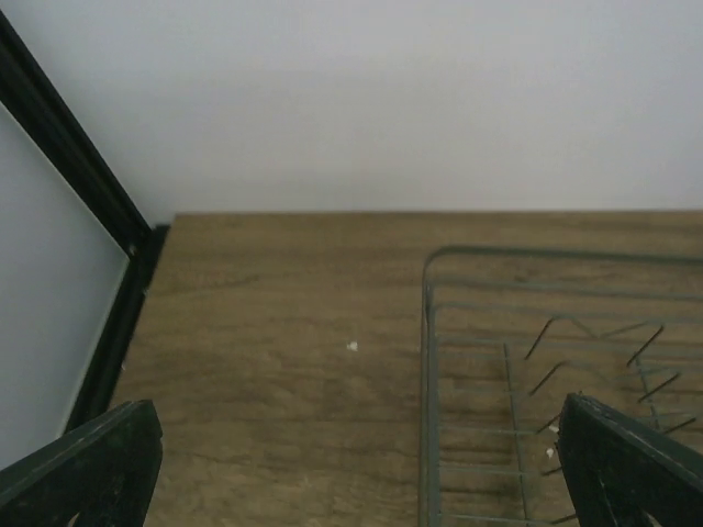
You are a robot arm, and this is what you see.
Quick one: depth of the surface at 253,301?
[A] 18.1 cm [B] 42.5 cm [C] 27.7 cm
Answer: B
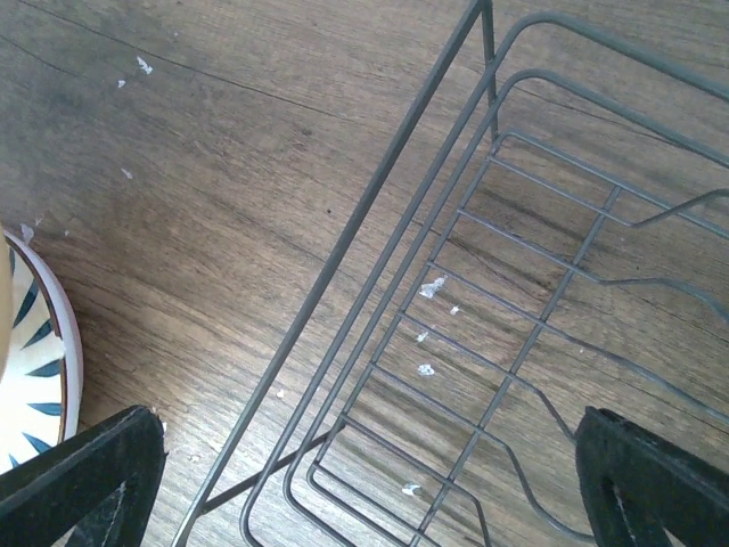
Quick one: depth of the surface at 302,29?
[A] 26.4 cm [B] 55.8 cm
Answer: A
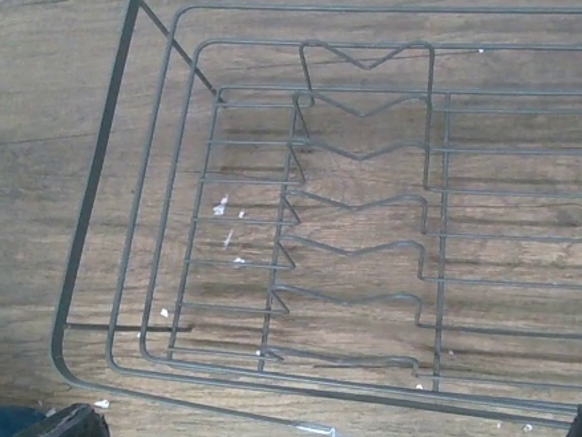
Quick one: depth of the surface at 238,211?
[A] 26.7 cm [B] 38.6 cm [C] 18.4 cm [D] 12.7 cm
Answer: B
